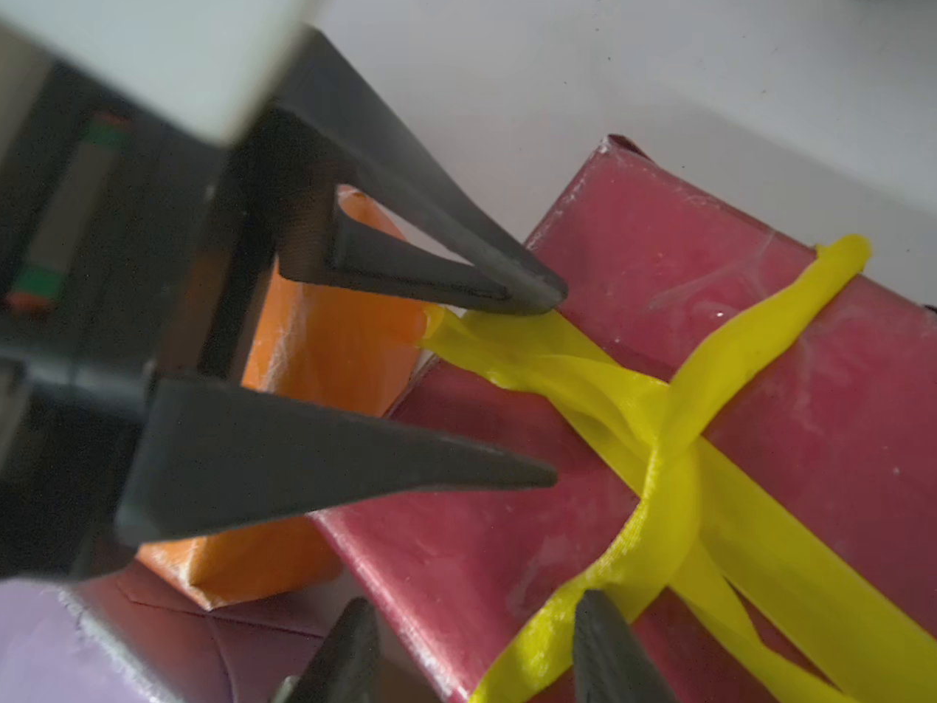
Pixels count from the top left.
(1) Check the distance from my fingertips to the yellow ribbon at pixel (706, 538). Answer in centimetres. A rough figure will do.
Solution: 6 cm
